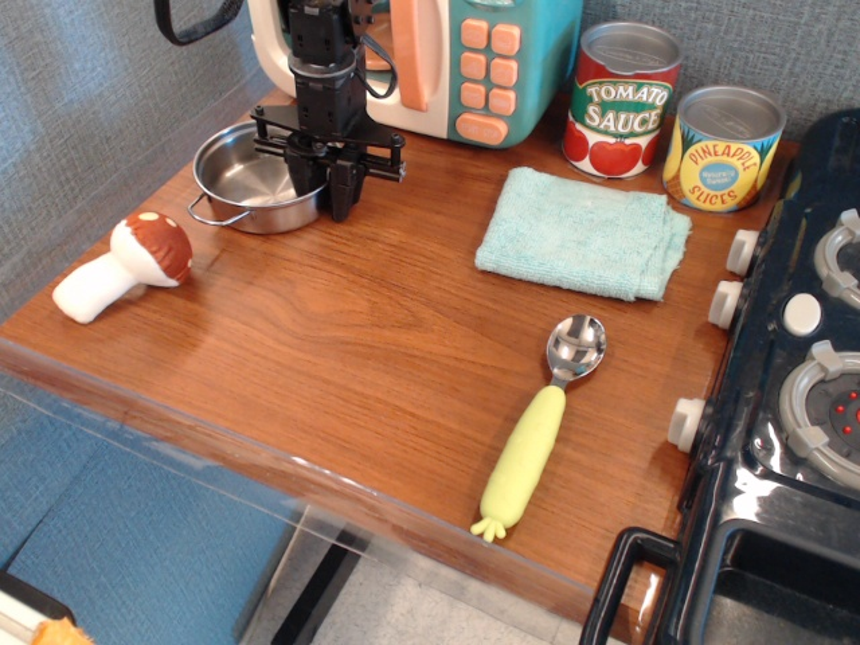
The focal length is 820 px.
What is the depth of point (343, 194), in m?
0.53
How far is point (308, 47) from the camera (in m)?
0.47
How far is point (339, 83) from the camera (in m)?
0.48
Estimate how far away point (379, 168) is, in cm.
52.0
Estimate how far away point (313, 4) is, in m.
0.46
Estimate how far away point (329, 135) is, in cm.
50.6
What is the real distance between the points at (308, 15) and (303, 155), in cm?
9.6
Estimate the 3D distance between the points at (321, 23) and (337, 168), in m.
0.09
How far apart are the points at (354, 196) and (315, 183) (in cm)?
3.5
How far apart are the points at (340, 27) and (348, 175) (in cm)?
9.4
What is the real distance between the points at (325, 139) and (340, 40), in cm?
6.4
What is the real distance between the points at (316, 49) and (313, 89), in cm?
2.7
